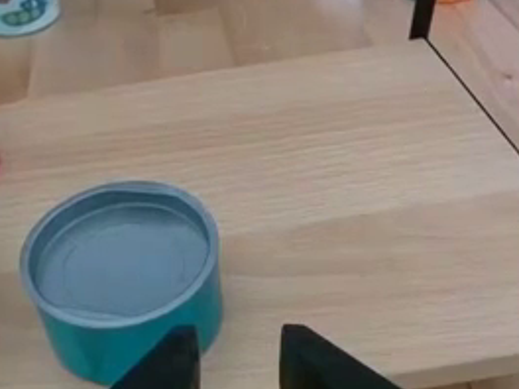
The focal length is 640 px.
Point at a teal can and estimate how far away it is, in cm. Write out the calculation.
Position in the image: (122, 277)
Opposite edges: (38, 310), (219, 242)
Size in the image = √((219 - 38)² + (310 - 242)²) = 193 px
Physical size ≈ 5.9 cm
Depth = focal length · physical size / size in the image = 640 · 5.9 / 193 = 19.6 cm
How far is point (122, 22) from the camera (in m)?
0.490
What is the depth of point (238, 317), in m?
0.221
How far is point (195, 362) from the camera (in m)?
0.091
